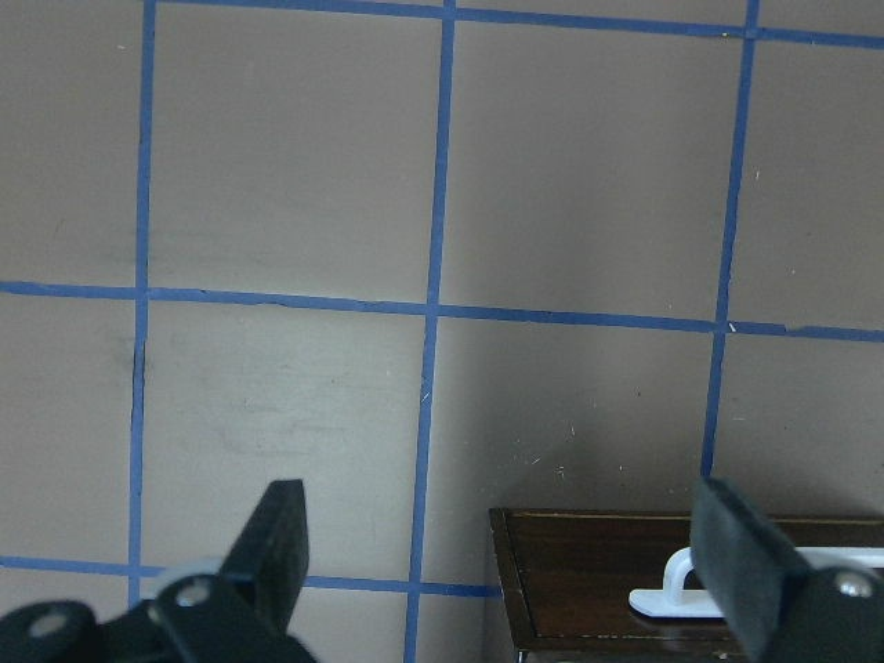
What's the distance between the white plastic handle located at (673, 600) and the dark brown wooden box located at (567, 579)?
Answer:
7 centimeters
